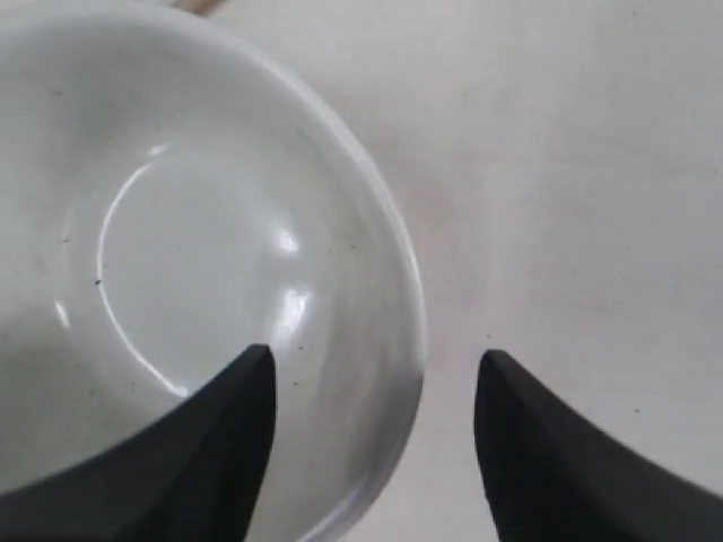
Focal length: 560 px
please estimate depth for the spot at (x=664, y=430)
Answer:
16.0 centimetres
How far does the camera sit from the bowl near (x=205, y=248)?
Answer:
16.9 centimetres
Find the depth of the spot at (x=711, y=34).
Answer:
13.8 centimetres
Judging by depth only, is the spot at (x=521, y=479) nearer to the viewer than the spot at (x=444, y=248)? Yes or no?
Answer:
yes
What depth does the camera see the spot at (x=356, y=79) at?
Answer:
15.5 centimetres
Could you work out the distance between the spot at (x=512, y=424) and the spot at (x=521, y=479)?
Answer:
0.9 centimetres
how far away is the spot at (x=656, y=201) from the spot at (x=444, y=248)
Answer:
5.7 centimetres
